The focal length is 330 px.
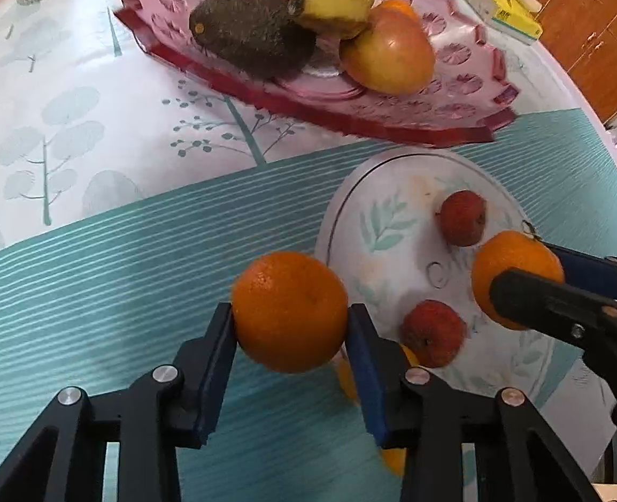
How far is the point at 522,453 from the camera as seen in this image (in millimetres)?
50

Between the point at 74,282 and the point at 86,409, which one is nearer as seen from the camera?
the point at 86,409

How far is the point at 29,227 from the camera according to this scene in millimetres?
133

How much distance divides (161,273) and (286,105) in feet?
0.320

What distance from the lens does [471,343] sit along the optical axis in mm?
180

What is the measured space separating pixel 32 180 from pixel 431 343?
23.6 centimetres

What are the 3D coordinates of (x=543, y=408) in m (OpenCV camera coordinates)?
(0.177, 0.120, 0.179)

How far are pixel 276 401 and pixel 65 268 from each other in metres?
0.124

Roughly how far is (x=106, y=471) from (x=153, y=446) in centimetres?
10.4

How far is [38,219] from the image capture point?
136 millimetres

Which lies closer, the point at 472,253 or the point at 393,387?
the point at 393,387

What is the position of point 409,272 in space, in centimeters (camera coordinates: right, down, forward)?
(5.9, 1.3, 18.4)

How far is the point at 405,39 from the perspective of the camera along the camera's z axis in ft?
0.571

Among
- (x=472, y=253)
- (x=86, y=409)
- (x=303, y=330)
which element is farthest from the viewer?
(x=472, y=253)

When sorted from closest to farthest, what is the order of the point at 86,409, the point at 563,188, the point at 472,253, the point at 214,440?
the point at 86,409 < the point at 214,440 < the point at 472,253 < the point at 563,188

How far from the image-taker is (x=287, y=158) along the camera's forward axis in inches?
7.44

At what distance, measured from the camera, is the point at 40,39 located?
0.172 meters

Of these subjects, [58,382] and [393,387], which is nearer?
[393,387]

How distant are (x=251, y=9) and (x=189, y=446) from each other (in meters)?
0.203

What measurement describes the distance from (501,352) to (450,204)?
0.342ft

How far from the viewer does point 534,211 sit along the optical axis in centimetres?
24.0

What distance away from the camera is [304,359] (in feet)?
0.359

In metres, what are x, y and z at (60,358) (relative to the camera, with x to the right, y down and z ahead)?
(-0.118, 0.055, 0.119)
